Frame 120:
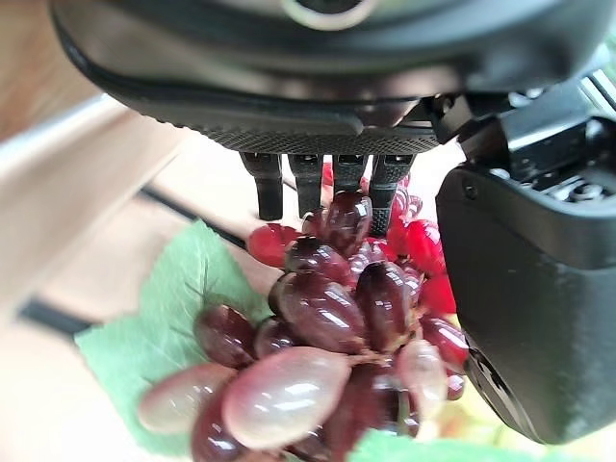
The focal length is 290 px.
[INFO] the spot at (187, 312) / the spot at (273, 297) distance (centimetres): 5
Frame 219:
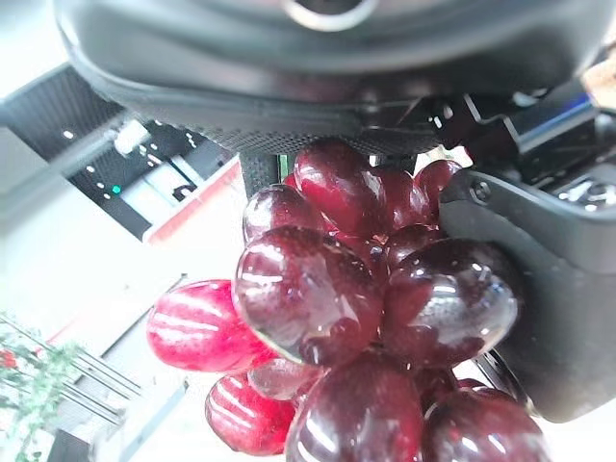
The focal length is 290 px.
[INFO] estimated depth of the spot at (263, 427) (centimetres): 8
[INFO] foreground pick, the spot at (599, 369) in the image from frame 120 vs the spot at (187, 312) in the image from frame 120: spot at (599, 369) in the image from frame 120
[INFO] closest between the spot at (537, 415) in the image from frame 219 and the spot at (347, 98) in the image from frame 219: spot at (347, 98) in the image from frame 219
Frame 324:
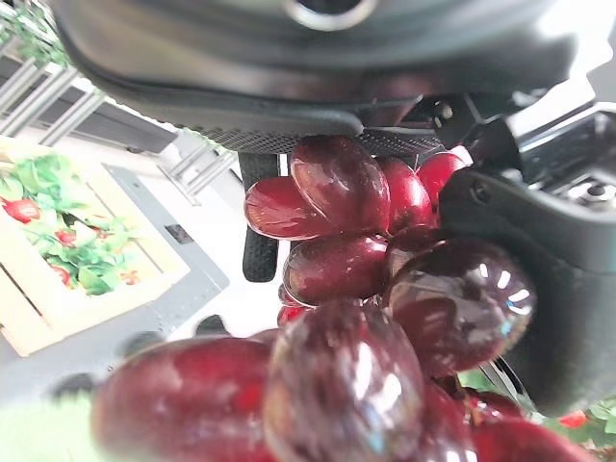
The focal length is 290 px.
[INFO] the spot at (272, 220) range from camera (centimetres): 9
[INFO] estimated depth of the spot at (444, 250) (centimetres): 6
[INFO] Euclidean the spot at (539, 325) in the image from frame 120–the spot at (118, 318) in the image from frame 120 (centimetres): 13
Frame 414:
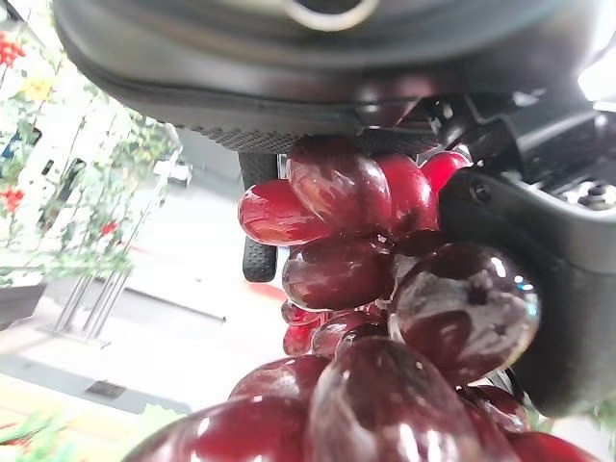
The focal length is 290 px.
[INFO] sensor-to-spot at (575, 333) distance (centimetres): 5
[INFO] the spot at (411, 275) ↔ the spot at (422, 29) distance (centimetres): 4
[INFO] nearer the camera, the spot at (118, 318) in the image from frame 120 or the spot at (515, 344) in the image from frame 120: spot at (515, 344) in the image from frame 120
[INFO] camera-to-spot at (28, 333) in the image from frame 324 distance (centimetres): 42
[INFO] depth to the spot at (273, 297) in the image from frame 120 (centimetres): 9
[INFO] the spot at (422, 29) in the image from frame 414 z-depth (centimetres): 4
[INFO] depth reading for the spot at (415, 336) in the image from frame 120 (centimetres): 9
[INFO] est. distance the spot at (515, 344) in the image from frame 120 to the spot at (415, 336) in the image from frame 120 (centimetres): 3
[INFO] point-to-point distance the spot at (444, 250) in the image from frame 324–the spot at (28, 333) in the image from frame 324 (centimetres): 59
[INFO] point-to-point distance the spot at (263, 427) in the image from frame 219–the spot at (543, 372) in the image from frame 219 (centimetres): 7
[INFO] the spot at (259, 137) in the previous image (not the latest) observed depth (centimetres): 8
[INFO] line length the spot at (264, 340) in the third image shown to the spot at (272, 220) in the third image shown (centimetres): 4
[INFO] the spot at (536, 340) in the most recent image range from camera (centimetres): 6
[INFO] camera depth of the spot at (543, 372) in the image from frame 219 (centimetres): 7
